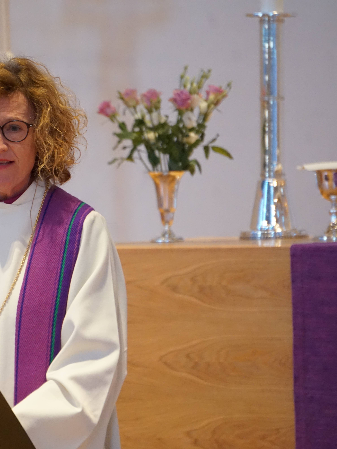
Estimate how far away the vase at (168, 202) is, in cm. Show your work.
Opposite edges: (169, 171), (171, 242)
Physical size ≈ 16.2 cm
Size in the image = √((171 - 169)² + (242 - 171)²) = 71 px
Focal length ≈ 5840 px
Depth = focal length · physical size / size in the image = 5840 · 16.2 / 71 = 1332.5 cm
